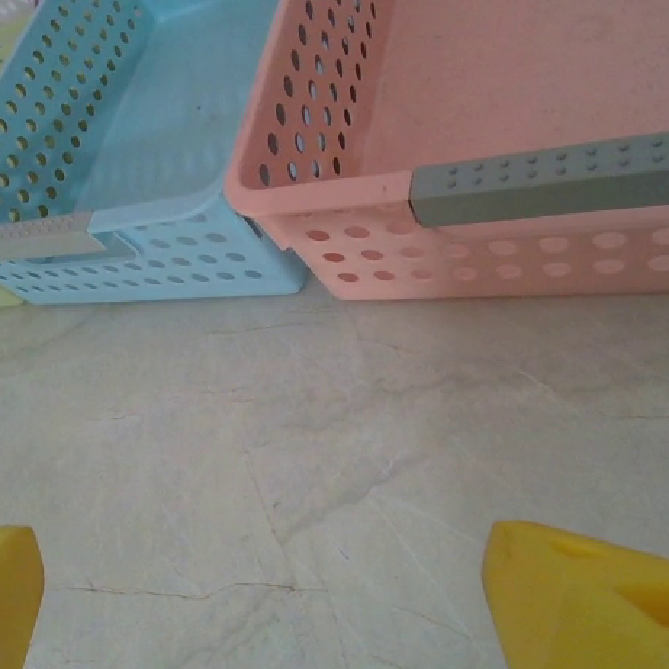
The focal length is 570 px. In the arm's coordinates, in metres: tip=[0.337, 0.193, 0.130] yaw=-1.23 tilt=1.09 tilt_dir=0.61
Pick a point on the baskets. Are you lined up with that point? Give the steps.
Baskets: pixel (158, 256)
Spot straight below the gripper: (430, 624)
Gap right in the image ≈ -0.082 m
Gap up in the image ≈ 0.147 m
Image right, in the arm's axes = (cos(yaw), sin(yaw)) = (cos(-1.23), sin(-1.23)) = (0.334, -0.942)
Image up, in the arm's axes = (-sin(yaw), cos(yaw)) = (0.942, 0.334)
Move = gap right × image right + gap up × image up = -0.082 × (0.334, -0.942) + 0.147 × (0.942, 0.334) = (0.111, 0.126) m
New position = tip + move = (0.337, 0.193) + (0.111, 0.126) = (0.448, 0.319) m
Length of the move = √(0.111² + 0.126²) = 0.168 m
Lined up (within 0.02 m)? 0.168 ≥ 0.02, so no
